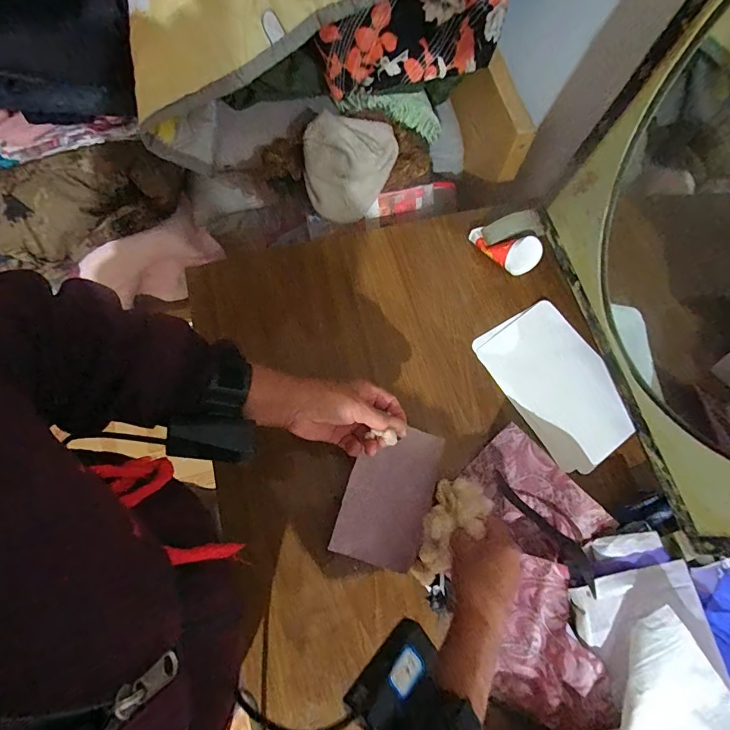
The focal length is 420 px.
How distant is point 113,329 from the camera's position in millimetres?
306

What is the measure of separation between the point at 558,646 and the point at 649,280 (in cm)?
47.7

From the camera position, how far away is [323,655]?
0.420 m

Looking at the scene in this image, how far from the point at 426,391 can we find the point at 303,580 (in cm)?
25.2

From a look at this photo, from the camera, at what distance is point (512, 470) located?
47.2 cm

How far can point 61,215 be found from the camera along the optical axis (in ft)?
1.974

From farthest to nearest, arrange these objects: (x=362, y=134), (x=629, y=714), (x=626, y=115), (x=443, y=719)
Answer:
1. (x=362, y=134)
2. (x=626, y=115)
3. (x=629, y=714)
4. (x=443, y=719)

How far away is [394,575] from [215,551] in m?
0.224

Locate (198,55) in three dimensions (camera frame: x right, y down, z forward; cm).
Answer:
(-19.6, -36.4, 48.9)

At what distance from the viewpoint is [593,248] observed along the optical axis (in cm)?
47.4

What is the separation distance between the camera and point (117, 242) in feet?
2.214

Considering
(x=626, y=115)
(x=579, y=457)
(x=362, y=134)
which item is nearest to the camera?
(x=626, y=115)

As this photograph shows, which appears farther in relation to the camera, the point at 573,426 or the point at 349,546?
the point at 573,426

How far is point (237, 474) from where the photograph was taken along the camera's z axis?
47.5 centimetres

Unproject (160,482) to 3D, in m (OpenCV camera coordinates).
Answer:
(-0.160, 0.092, 0.326)

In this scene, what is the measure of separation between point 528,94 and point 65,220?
76.8 cm

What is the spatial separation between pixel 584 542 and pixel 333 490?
272 millimetres

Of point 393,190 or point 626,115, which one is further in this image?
point 393,190

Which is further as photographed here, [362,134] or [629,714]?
[362,134]

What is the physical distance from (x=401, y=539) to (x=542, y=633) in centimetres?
15.9

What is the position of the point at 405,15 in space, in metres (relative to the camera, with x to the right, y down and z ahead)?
(0.048, -0.418, 0.498)

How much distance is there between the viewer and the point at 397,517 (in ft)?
1.523

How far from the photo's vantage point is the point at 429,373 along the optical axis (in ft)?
1.710
